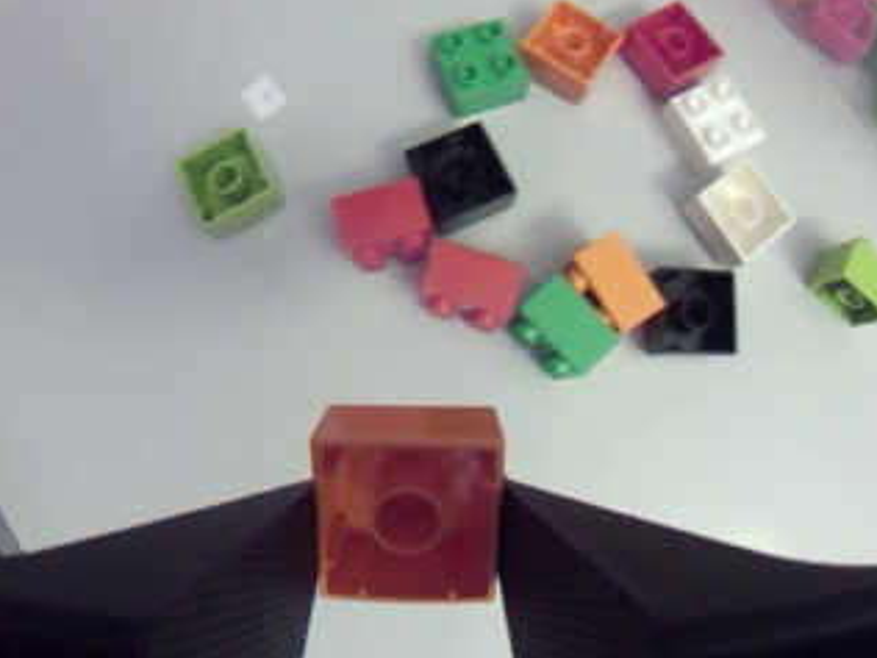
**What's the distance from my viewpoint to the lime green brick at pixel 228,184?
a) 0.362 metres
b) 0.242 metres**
b

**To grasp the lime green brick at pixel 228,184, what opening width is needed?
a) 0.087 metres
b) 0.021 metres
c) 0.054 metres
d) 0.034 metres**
d

